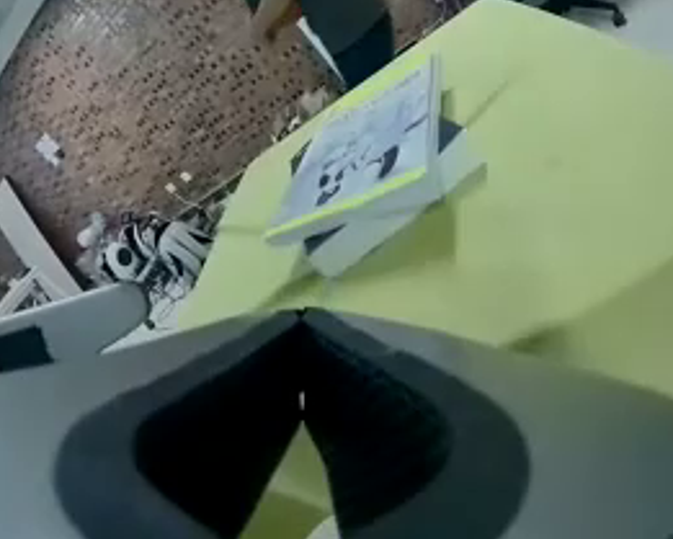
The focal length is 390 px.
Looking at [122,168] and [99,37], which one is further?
[122,168]

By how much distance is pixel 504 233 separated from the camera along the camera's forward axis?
0.901ft

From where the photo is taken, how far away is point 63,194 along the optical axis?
368.6cm

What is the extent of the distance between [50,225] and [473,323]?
520.6 centimetres

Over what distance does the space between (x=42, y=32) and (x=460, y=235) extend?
12.647 ft

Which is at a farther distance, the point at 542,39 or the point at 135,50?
the point at 135,50

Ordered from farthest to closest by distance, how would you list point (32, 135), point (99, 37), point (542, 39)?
1. point (32, 135)
2. point (99, 37)
3. point (542, 39)

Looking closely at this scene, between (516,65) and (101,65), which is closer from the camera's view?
(516,65)

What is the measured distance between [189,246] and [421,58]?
2.17m

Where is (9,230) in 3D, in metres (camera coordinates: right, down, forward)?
(-4.109, -0.186, 4.058)

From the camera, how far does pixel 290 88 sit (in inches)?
104.85

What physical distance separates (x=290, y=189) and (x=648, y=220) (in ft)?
1.10

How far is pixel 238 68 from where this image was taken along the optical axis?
2566 mm

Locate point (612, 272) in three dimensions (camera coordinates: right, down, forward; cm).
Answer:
(15.5, 1.1, 20.6)

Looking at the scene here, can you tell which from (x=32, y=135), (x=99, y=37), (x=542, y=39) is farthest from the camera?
(x=32, y=135)

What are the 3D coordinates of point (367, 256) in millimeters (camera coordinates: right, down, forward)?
(28, -11, 360)

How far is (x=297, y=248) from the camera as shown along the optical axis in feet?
1.47

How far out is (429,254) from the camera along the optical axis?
0.31 m

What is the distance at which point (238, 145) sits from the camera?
304.9cm

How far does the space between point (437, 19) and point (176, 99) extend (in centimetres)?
214.2

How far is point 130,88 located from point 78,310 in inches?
132.80

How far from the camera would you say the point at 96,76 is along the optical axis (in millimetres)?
2661

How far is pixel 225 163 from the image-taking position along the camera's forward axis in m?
3.19
